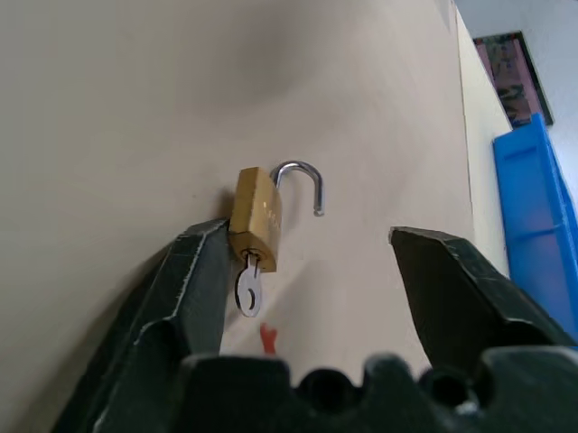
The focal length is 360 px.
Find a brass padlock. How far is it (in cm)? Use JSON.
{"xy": [256, 218], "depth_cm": 9.9}
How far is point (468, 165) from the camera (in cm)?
37.8
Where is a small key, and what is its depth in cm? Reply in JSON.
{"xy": [247, 286], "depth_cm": 10.0}
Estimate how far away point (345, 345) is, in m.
0.137
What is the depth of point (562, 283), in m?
0.348
